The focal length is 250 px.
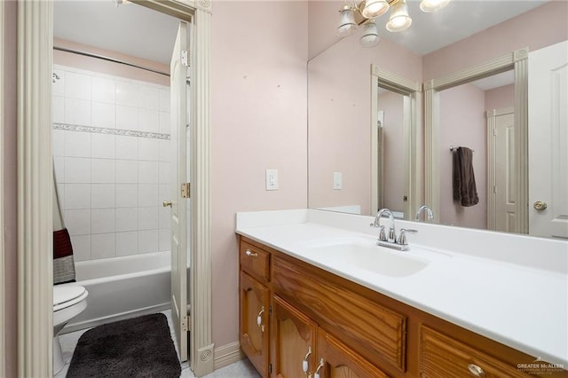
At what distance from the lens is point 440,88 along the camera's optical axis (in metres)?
1.10

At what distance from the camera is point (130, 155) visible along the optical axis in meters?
2.65

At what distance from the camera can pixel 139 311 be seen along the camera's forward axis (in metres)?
2.06

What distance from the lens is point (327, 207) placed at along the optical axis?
168 cm

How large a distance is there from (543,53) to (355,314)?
1035mm

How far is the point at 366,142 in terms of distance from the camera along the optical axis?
150 cm

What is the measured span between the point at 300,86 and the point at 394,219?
111 cm

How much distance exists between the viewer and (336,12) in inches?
62.6

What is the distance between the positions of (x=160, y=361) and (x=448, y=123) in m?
2.00

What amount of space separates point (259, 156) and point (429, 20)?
1075 mm

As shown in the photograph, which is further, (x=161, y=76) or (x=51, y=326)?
(x=161, y=76)

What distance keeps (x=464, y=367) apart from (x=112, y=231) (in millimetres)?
2912

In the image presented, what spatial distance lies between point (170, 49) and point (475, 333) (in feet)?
9.96

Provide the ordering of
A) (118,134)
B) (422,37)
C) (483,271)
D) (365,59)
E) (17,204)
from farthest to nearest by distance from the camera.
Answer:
(118,134) > (365,59) > (422,37) > (17,204) > (483,271)

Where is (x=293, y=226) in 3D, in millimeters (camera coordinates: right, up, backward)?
(59, -238, -1607)

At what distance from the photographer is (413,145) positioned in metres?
1.22

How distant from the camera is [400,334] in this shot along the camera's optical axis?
63 cm

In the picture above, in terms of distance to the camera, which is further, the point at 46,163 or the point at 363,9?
the point at 363,9

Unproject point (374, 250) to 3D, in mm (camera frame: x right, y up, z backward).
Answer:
(398, -270, -1113)

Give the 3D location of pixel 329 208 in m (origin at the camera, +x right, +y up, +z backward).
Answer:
(0.30, -0.13, -1.67)

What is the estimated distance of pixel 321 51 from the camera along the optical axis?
5.64ft

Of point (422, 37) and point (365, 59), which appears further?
point (365, 59)

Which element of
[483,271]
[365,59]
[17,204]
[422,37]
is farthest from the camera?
[365,59]
